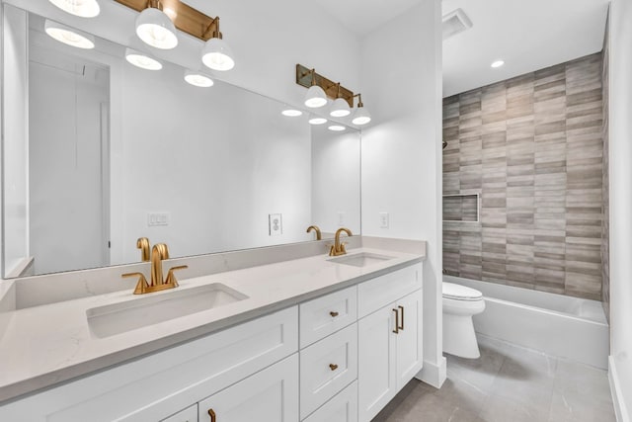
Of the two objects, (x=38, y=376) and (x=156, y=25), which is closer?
(x=38, y=376)

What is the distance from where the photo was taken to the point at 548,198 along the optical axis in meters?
2.61

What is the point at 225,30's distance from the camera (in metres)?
1.37

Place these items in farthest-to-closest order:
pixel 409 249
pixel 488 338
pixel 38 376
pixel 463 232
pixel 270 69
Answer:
pixel 463 232 → pixel 488 338 → pixel 409 249 → pixel 270 69 → pixel 38 376

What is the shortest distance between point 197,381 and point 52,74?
1142 mm

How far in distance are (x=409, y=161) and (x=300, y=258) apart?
1.02 meters

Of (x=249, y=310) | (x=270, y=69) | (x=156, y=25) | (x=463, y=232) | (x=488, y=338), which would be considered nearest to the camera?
(x=249, y=310)

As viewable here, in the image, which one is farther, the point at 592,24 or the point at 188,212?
the point at 592,24

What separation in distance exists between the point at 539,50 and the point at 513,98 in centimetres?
55

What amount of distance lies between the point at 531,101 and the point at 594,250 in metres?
1.54

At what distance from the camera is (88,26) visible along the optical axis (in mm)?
1011

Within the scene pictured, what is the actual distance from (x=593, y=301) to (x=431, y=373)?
1.82 m

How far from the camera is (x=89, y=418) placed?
563 millimetres

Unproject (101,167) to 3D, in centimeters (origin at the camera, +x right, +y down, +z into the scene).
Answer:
(-82, -17, 101)

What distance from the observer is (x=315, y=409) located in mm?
1026

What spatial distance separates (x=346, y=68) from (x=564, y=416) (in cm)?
260

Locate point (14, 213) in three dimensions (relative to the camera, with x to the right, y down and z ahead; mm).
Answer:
(-994, 10, 875)

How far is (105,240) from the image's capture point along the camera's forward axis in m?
1.03

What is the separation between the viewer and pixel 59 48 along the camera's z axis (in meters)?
0.95

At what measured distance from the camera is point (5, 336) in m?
0.64

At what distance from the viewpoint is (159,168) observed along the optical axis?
1152 millimetres

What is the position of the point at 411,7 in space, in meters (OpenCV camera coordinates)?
(0.66, -1.41, 1.84)

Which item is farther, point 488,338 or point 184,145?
point 488,338
